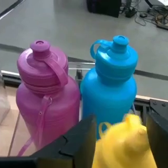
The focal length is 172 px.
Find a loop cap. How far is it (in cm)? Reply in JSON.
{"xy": [117, 60], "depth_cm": 18.0}
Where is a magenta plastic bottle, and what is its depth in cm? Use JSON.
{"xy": [44, 100], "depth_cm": 17.5}
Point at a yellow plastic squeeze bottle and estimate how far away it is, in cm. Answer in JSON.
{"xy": [125, 149], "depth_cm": 10.6}
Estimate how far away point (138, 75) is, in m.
1.767
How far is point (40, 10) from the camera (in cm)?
231.3
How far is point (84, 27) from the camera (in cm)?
218.8
